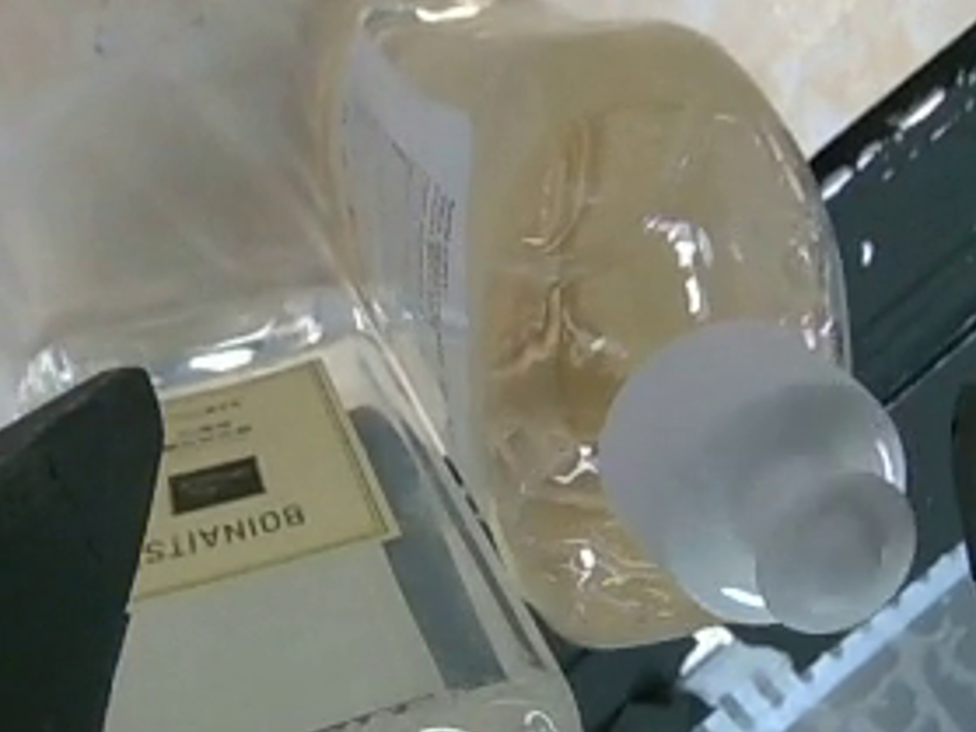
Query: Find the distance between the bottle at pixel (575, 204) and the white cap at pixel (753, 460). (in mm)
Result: 41 mm.
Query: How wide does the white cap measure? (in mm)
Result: 36 mm.
